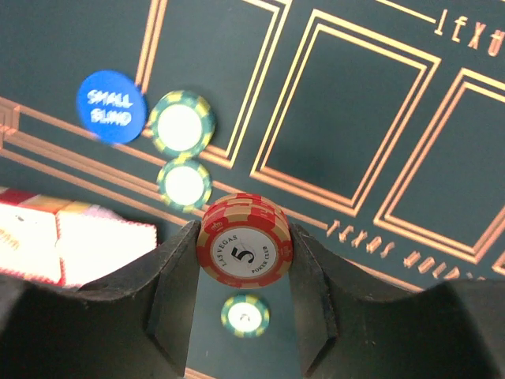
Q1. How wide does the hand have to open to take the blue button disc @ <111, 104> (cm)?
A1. 5.0

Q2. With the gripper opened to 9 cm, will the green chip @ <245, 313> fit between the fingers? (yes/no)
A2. yes

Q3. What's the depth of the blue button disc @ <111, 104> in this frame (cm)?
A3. 20.8

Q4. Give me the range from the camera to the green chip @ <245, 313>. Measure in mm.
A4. 252

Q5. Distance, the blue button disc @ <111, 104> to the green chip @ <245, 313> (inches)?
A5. 7.3

